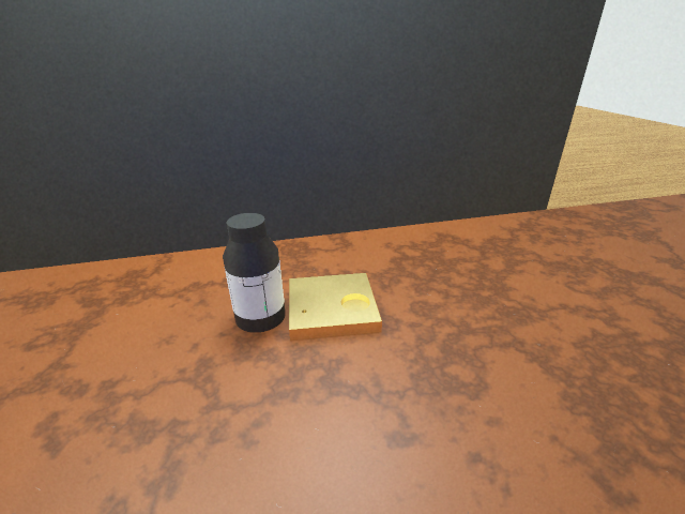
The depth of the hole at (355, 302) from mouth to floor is 0.007 metres.
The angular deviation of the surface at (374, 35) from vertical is 0 degrees.
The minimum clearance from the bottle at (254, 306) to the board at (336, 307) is 0.004 metres.
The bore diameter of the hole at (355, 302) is 0.027 metres.
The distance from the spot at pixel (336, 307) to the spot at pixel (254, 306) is 0.073 metres.
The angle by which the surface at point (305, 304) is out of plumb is 90 degrees.
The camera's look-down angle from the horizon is 30 degrees.
